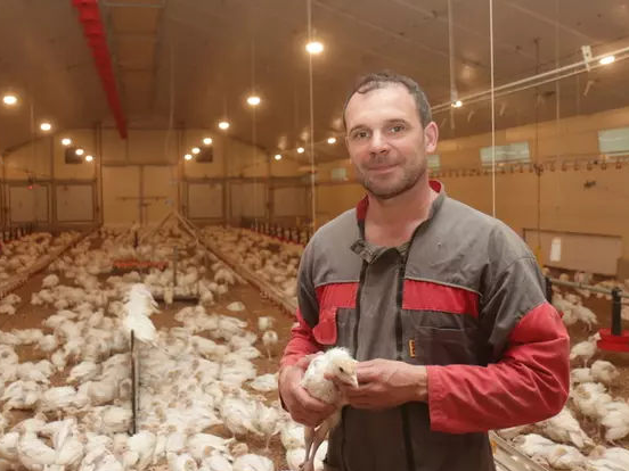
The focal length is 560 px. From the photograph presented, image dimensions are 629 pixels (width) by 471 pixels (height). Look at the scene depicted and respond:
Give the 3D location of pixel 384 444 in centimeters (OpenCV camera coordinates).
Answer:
(15, 47, 128)

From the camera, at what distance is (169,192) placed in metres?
23.0

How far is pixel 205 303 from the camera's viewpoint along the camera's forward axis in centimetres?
787

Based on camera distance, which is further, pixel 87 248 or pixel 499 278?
pixel 87 248

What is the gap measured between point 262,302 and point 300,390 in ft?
23.2

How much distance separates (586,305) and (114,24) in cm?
845

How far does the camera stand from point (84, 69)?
12.8 m

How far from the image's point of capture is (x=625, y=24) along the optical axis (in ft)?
18.1

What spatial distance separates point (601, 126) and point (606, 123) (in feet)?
0.40

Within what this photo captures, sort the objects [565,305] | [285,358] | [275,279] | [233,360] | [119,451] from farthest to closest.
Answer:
[275,279]
[565,305]
[233,360]
[119,451]
[285,358]

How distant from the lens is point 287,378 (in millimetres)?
1316

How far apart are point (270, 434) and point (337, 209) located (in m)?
16.0

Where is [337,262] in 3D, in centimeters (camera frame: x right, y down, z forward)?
(6, 7, 138)

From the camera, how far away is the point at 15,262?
11093 mm

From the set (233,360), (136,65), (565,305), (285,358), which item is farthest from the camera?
(136,65)

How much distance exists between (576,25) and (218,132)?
1876 centimetres

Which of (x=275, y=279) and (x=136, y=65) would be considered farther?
(x=136, y=65)

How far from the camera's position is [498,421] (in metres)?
1.15

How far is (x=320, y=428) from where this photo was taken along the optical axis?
4.56ft

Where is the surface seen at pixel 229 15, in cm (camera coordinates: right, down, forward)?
(-141, -365, 912)

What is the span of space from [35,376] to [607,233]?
7.98m

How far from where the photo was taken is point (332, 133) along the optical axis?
14397mm

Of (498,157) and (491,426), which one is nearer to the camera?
(491,426)
